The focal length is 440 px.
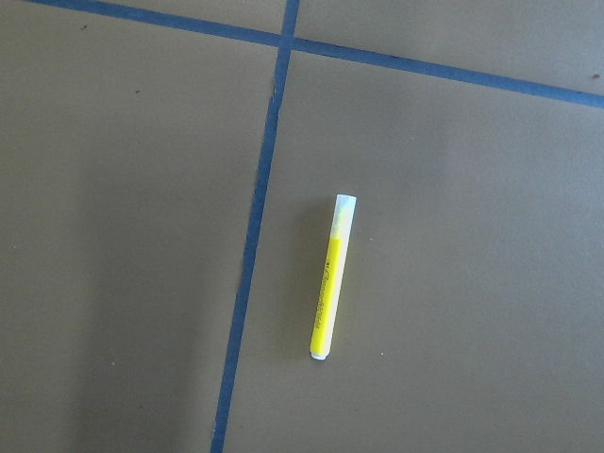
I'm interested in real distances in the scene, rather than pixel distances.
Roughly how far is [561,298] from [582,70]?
0.19 m

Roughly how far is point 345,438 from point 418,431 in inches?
2.41

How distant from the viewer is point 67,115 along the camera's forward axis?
1.134ft

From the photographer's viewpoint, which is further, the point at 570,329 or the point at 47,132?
the point at 570,329

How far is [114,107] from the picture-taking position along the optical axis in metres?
0.35

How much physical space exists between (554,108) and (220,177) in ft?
0.93

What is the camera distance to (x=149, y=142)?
13.74 inches

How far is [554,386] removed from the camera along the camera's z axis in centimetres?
36.8

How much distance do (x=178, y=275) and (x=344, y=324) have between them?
141mm

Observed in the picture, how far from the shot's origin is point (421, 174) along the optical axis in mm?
359

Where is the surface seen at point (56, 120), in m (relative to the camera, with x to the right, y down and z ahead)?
(-0.196, -0.083, 0.345)

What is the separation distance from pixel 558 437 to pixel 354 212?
25.9cm

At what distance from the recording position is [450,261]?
36.2cm

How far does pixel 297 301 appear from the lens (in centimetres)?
35.7

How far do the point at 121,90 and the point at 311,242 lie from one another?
7.66 inches

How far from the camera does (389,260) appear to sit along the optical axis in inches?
14.17

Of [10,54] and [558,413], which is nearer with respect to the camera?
[10,54]

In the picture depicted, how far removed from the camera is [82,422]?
1.153 ft

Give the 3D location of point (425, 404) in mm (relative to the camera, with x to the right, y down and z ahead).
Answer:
(102, 150, 364)

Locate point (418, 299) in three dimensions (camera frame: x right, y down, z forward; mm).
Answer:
(96, 62, 362)

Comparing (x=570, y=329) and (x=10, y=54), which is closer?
(x=10, y=54)
